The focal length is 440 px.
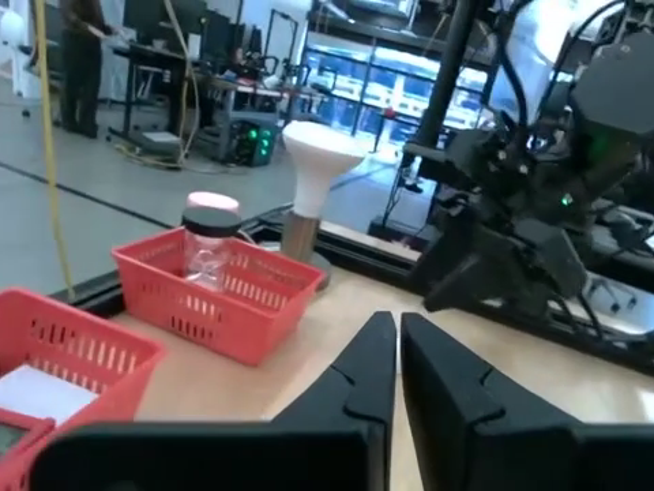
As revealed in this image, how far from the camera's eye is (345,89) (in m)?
4.29

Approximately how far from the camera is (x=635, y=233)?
34.30 inches

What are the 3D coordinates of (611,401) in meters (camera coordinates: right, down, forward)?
(0.284, 0.156, 0.418)

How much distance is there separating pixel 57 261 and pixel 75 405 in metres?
2.12

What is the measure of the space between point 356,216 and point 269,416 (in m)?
3.21

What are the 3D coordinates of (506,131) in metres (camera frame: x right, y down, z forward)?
(0.133, -0.084, 0.319)

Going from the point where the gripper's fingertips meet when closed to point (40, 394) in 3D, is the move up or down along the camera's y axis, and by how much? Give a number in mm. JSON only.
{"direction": "down", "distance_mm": 63}

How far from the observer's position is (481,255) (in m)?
0.32

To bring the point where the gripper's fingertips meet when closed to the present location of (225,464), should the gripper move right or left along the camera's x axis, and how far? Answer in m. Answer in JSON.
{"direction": "left", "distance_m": 0.026}

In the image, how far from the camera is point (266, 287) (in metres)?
0.44

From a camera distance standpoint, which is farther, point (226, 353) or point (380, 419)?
point (226, 353)

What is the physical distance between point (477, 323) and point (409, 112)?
4003 millimetres

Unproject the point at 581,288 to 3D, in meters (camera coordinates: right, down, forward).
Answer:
(0.169, 0.028, 0.281)

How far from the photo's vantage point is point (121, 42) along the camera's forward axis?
3.76m

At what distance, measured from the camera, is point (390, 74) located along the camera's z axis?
4.16m

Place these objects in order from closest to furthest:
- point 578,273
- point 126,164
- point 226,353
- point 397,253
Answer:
point 578,273, point 226,353, point 397,253, point 126,164

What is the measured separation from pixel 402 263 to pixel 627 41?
377 millimetres

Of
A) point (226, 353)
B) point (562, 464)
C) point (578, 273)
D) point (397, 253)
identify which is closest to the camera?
point (562, 464)

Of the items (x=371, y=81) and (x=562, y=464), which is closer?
(x=562, y=464)

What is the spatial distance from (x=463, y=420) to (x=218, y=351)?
320mm

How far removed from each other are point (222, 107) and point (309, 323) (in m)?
4.25

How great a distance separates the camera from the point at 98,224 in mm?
2592

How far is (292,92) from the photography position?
14.300 ft

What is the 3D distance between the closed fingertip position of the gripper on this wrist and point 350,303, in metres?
0.39

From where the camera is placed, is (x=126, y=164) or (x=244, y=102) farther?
(x=244, y=102)

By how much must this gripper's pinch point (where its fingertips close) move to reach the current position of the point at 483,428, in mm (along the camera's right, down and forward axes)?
(3, 3, -53)

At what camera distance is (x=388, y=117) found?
425.9 centimetres
